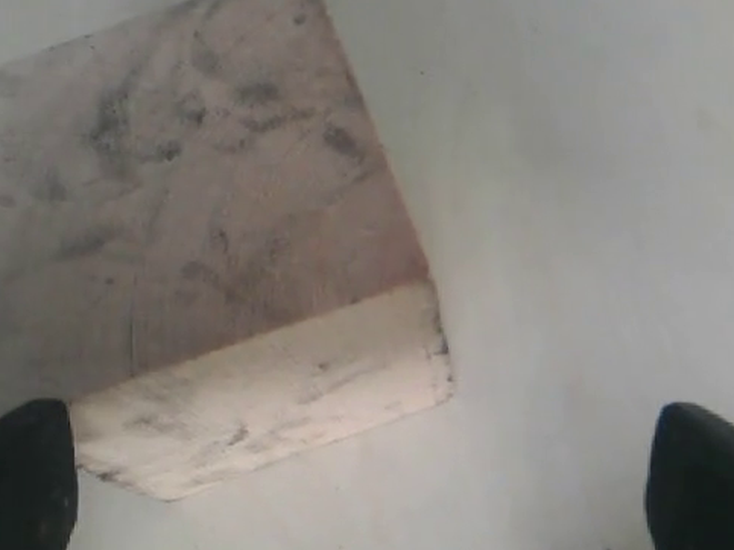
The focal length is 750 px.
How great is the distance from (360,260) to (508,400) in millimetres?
83

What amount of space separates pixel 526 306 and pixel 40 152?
0.401 ft

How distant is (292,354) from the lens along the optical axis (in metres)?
0.132

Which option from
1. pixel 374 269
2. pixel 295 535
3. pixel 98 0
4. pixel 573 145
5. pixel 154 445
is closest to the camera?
pixel 374 269

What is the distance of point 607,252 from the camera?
0.199 meters

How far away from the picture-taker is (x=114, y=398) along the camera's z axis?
124 mm

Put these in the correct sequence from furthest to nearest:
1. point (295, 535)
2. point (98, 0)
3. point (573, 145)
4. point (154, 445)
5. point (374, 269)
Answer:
1. point (98, 0)
2. point (573, 145)
3. point (295, 535)
4. point (154, 445)
5. point (374, 269)

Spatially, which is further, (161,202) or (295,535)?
(295,535)

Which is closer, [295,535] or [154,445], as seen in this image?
[154,445]

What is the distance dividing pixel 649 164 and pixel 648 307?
4.2 centimetres

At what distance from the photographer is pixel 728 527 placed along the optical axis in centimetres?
9.5

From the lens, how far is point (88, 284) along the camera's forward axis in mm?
128

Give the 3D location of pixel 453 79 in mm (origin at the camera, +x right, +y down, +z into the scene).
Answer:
(27, -60, 228)

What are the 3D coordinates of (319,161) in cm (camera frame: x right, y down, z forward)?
(-0.8, -2.0, 13.0)

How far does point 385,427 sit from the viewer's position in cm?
19.2

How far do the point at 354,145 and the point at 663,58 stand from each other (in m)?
0.131

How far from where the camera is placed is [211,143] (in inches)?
5.33

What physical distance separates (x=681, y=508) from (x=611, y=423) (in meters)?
0.079

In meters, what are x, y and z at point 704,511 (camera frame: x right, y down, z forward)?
(0.044, 0.031, 0.100)

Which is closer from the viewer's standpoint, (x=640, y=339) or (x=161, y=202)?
(x=161, y=202)

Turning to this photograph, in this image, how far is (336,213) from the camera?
12.6 centimetres

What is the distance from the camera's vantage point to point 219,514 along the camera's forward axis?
0.191 meters
